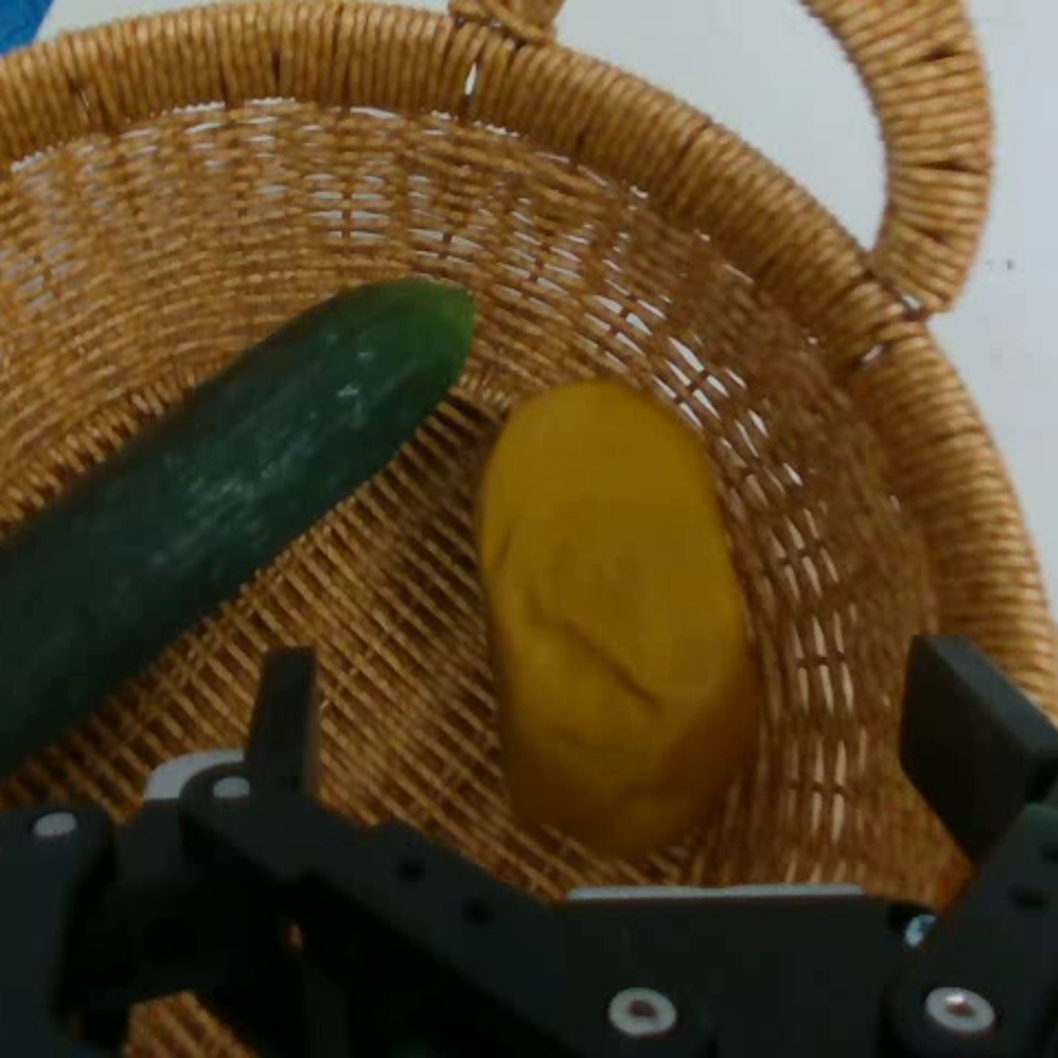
* **line length the potato seen at column 611, row 607 to the cucumber seen at column 82, row 598:** 10.2cm
* **length estimate for the potato seen at column 611, row 607:** 9.1cm
* **the potato seen at column 611, row 607 - width:** 4.6cm
